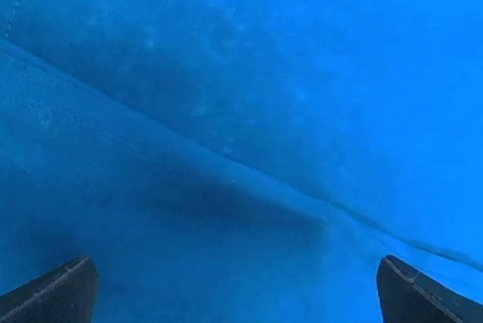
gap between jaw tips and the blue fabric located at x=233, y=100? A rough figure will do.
2 in
